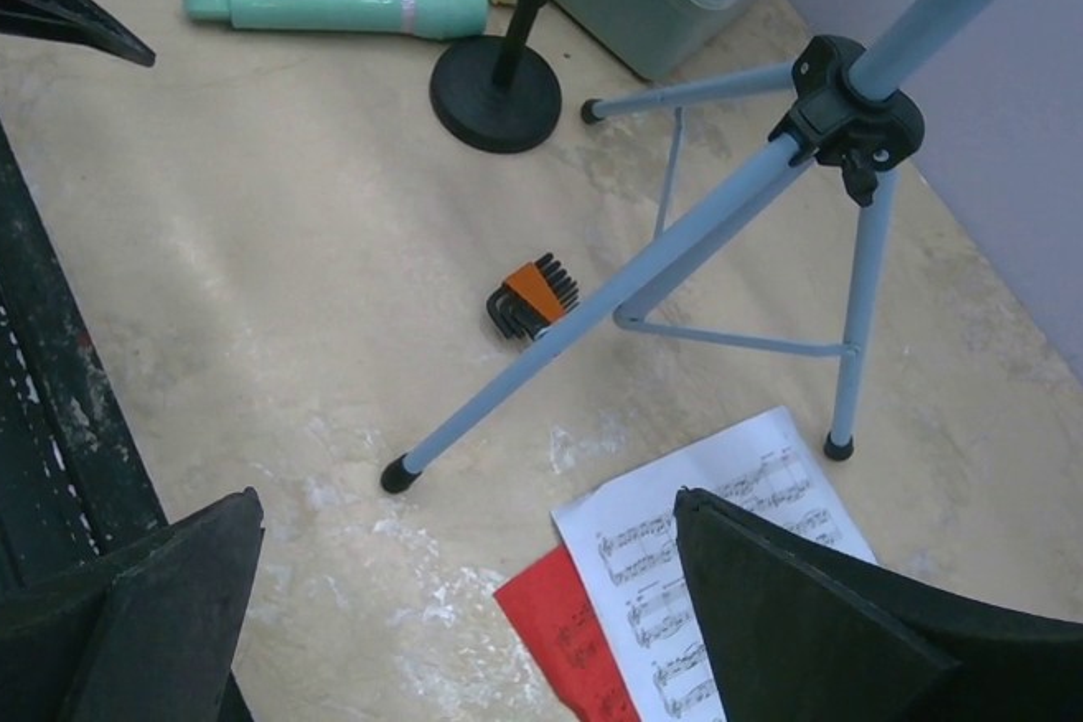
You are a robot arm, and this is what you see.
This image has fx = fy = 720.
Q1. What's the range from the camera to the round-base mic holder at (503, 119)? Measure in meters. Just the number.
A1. 0.567

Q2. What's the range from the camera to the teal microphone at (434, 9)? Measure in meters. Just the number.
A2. 0.567

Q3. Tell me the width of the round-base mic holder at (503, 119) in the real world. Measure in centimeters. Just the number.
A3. 10.8

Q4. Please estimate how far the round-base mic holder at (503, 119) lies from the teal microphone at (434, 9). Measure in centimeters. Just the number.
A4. 10.4

